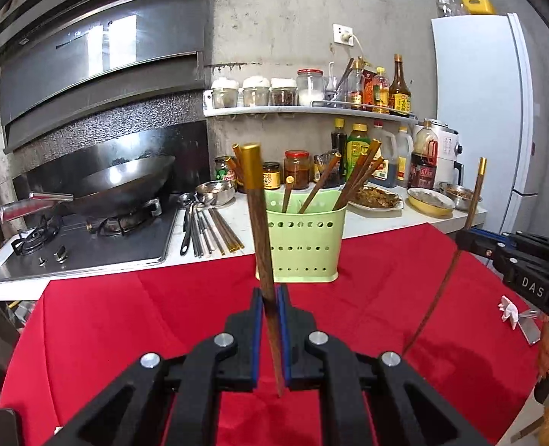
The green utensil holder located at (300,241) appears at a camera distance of 13.7in.
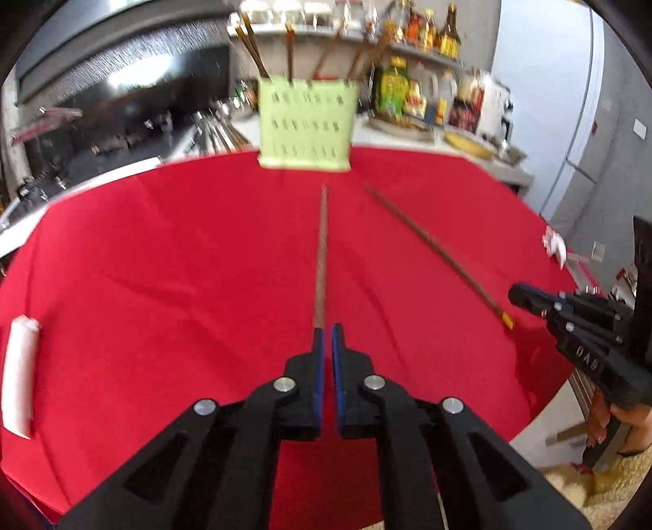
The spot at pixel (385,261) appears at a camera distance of 8.9in.
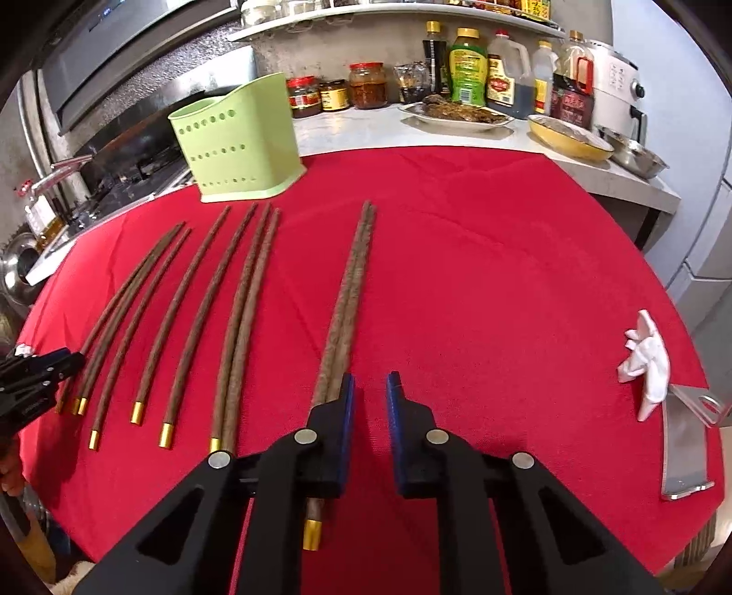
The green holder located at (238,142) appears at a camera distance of 9.1in.
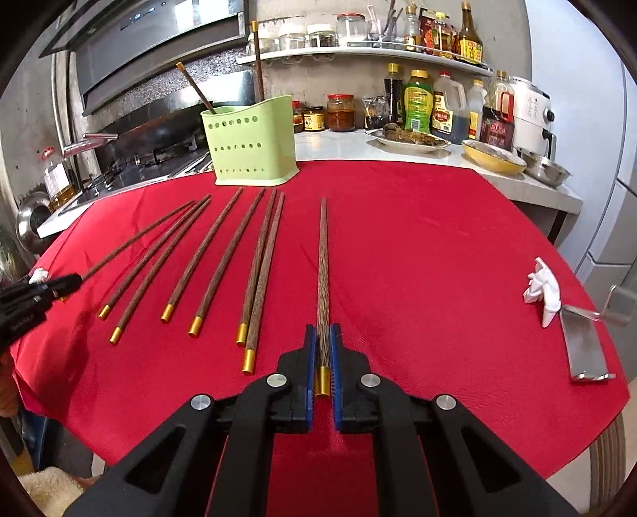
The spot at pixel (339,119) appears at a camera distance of 26.4in.
